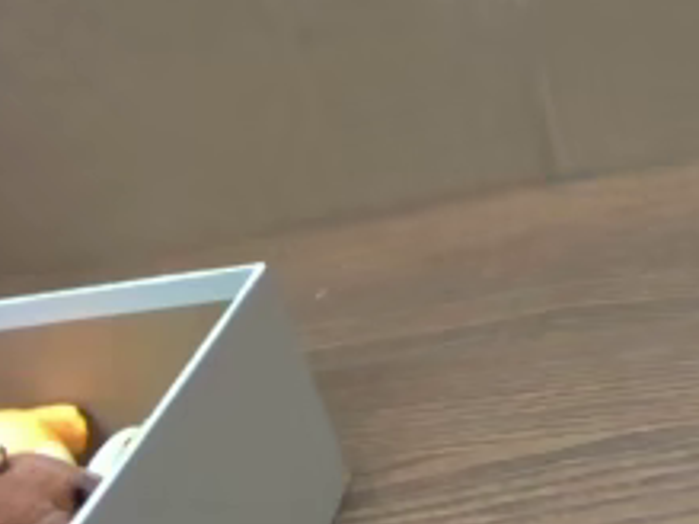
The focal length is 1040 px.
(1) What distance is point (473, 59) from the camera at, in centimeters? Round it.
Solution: From the lens, point (473, 59) is about 61 cm away.
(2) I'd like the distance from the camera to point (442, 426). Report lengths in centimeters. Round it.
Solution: The z-distance from the camera to point (442, 426) is 45 cm.
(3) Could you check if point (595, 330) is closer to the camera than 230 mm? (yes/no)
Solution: No.
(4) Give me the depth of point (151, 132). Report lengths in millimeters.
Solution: The z-distance from the camera to point (151, 132) is 689 mm.
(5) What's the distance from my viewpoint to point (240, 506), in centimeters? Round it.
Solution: In camera coordinates, point (240, 506) has a depth of 35 cm.
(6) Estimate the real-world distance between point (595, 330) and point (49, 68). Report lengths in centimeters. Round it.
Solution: The 3D distance between point (595, 330) and point (49, 68) comes to 40 cm.
